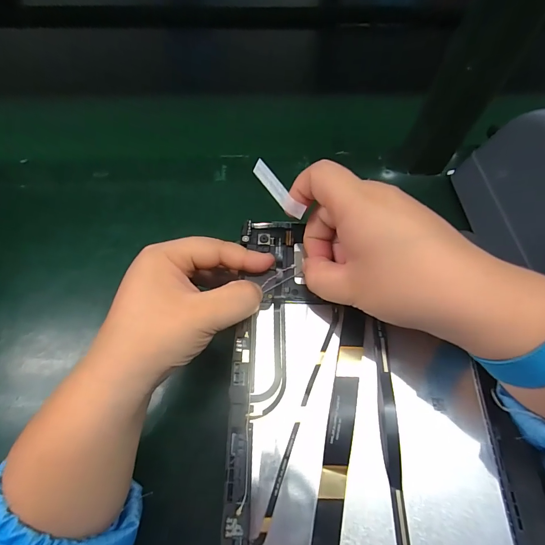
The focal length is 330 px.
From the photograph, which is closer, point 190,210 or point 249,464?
point 249,464

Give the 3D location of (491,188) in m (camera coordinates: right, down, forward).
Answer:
(0.211, -0.081, 0.322)

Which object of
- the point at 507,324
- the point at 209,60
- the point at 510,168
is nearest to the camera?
the point at 507,324

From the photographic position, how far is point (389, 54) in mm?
592

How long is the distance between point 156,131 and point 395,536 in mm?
542

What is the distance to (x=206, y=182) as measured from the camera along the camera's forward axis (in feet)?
1.266

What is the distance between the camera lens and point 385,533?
0.164 metres

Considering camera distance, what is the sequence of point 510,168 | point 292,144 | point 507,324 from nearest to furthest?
1. point 507,324
2. point 510,168
3. point 292,144

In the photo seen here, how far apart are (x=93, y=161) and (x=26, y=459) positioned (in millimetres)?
337

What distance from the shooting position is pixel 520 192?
0.961ft

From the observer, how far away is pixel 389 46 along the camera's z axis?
58.7 centimetres

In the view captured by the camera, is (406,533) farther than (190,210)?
No

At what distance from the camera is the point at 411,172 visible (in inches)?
15.37

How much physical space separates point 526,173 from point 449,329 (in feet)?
0.704

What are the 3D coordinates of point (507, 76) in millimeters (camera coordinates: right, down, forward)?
(207, -172, 295)

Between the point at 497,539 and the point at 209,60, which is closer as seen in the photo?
the point at 497,539

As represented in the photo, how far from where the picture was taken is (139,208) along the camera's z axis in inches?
14.24

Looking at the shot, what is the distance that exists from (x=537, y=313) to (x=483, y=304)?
20 millimetres

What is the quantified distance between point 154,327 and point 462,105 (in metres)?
0.347

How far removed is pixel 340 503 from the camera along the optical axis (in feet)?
0.553

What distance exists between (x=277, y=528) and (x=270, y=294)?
12.2 cm

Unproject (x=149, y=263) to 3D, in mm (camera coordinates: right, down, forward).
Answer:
(-70, -5, 191)

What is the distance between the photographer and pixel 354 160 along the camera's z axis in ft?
1.331
